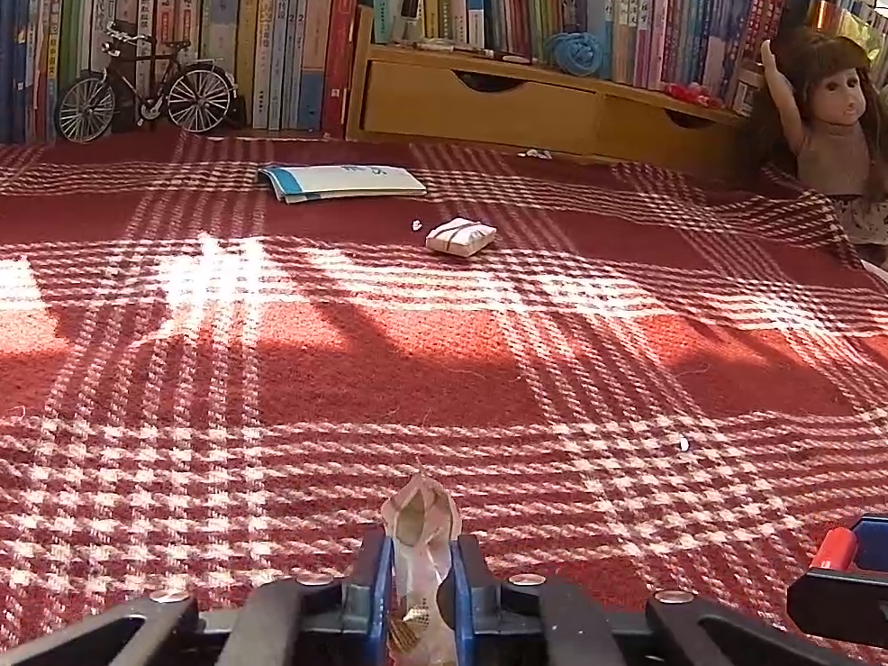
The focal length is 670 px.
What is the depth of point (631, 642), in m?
0.09
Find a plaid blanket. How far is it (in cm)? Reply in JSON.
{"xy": [249, 405], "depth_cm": 25.7}
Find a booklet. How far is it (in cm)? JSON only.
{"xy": [339, 180], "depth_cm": 45.7}
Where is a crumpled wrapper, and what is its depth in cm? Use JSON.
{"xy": [422, 541], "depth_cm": 13.4}
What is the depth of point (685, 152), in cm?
67.4
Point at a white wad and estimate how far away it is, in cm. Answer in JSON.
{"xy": [461, 236], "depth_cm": 39.0}
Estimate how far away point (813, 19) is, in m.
0.60
